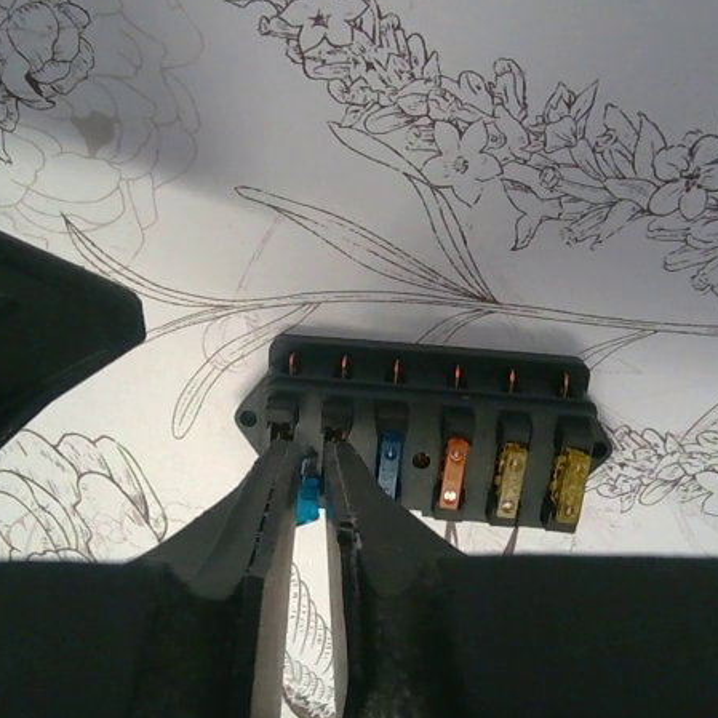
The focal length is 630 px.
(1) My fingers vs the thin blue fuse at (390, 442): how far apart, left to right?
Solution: 24 mm to the right or so.
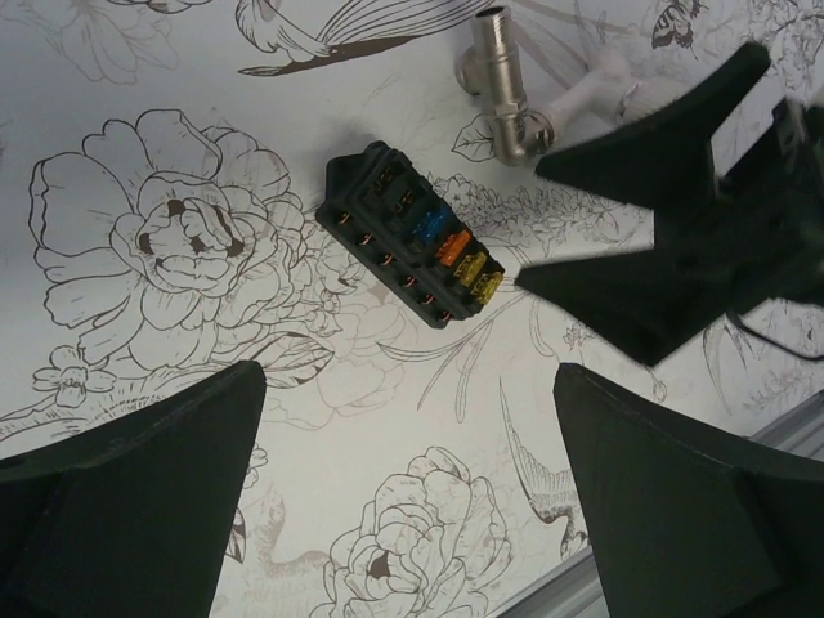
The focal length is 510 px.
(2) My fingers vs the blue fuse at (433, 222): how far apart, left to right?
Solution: 16 mm to the right or so.
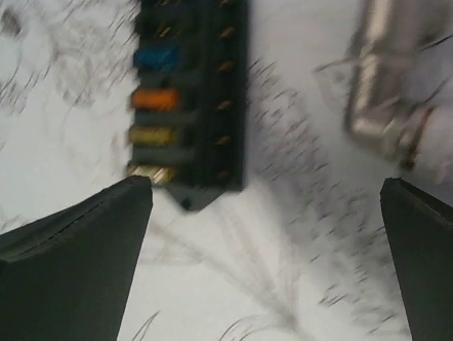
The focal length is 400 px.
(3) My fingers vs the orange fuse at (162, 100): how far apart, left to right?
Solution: 38 mm to the left or so.
